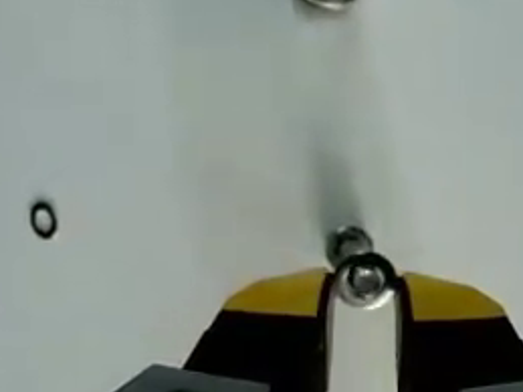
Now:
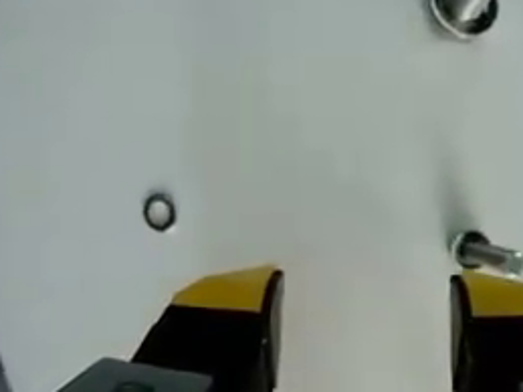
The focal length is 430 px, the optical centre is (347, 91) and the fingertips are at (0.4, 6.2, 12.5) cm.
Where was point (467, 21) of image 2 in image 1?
out of view
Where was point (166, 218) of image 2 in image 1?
[49, 225]
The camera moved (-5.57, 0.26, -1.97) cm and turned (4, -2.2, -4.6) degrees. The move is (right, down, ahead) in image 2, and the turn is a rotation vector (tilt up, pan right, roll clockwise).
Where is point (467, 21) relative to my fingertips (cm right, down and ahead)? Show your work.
In image 1: out of view, so can't triangulate
Depth ≈ 20.4 cm
Right of the camera ≈ 5.9 cm
Down from the camera ≈ -3.5 cm
From the fingertips = (right, down, depth) - fingertips = (5.9, -3.5, 20.4) - (0.4, 6.2, 12.5) = (5.5, -9.7, 7.9) cm
Is that point where the fingertips would close? no
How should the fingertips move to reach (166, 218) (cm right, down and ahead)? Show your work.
In image 1: (49, 225)
Lens distortion: too large to triangulate
Depth ≈ 19.0 cm
Right of the camera ≈ -8.8 cm
Down from the camera ≈ 6.2 cm
From the fingertips = (right, down, depth) - fingertips = (-8.8, 6.2, 19.0) - (0.4, 6.2, 12.5) = (-9.2, 0.0, 6.5) cm
Is that point where the fingertips would close? no
